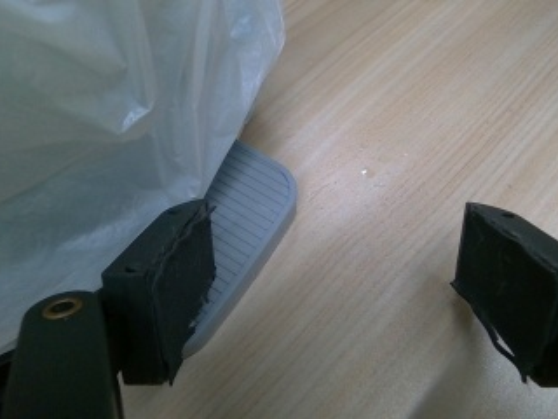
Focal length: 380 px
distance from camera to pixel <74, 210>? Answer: Estimated at 0.087 m.
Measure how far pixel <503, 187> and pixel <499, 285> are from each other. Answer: I'd say 0.065 m.
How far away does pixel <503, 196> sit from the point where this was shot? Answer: The camera is 0.123 m from pixel <503, 196>.
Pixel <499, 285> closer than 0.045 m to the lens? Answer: no
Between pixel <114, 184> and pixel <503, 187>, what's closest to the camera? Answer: That's pixel <114, 184>.
